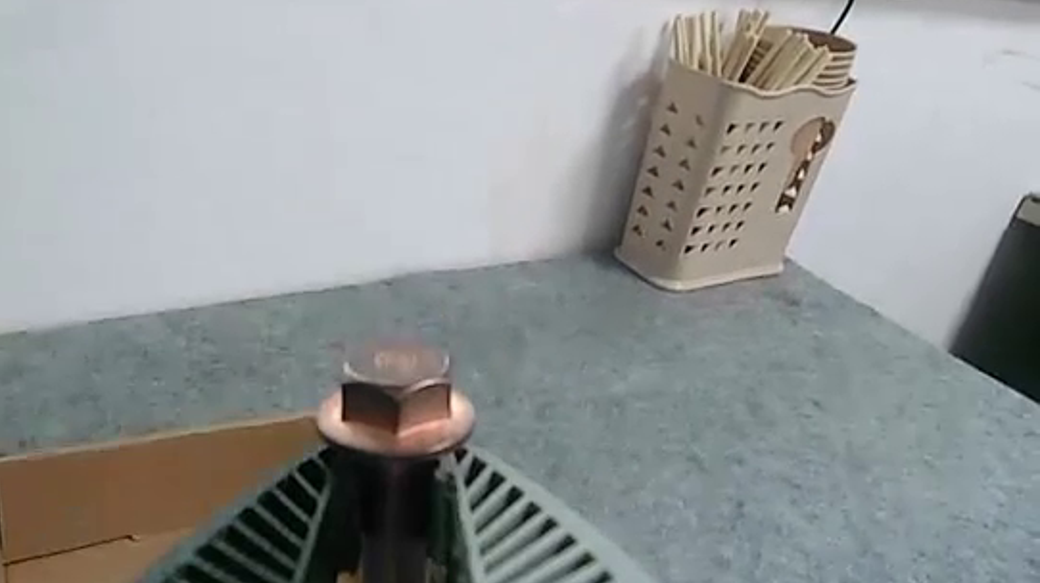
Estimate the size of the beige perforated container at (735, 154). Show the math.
Physical size ≈ 15.1 cm
Edges: (704, 286), (756, 90)
Size in pixels = √((756 - 704)² + (286 - 90)²) = 203 px
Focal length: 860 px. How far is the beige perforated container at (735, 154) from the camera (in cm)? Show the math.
Distance = focal length · physical size / size in pixels = 860 · 15.1 / 203 = 64.0 cm
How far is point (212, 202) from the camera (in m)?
0.497
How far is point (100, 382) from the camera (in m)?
0.447
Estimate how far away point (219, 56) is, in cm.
45.7
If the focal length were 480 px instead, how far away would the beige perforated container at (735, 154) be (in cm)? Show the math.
Distance = focal length · physical size / size in pixels = 480 · 15.1 / 203 = 35.7 cm
